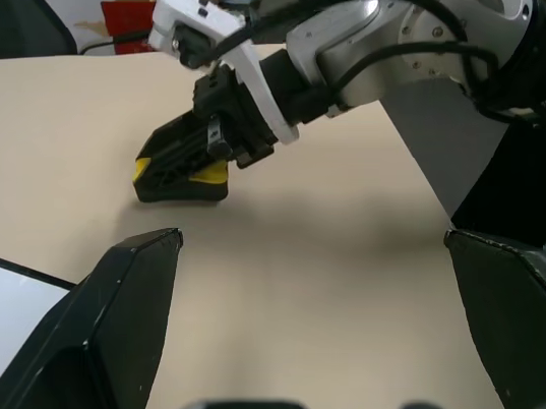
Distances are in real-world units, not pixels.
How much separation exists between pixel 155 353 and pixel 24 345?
0.027 metres

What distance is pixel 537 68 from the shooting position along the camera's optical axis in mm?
225

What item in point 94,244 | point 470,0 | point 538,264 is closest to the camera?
point 538,264

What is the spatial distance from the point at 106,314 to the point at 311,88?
0.665 feet

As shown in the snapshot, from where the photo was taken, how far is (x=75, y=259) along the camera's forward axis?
0.291m

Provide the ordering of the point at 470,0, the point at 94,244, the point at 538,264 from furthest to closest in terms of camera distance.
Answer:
the point at 94,244 → the point at 470,0 → the point at 538,264

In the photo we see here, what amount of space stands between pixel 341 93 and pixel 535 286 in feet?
0.627

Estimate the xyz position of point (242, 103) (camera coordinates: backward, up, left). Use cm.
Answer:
(-25.2, 6.3, 1.9)

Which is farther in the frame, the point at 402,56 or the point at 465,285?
the point at 402,56

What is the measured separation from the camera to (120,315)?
0.218 feet

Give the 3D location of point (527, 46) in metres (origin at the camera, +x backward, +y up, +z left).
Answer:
(-0.217, 0.088, -0.141)

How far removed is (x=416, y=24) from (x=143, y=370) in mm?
210

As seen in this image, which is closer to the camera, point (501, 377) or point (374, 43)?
point (501, 377)

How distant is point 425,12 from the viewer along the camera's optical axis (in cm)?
20.4

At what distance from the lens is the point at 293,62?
0.238 m

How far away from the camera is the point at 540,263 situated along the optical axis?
2.79 inches

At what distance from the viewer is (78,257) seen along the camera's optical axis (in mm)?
292

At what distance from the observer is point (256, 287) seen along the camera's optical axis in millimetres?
262

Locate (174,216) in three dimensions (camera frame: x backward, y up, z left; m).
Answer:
(-0.321, -0.009, 0.078)

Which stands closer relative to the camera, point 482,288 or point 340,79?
point 482,288

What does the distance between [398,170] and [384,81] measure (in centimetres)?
13.3

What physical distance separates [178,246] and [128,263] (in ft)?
0.119

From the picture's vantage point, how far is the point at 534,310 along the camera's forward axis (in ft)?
0.222
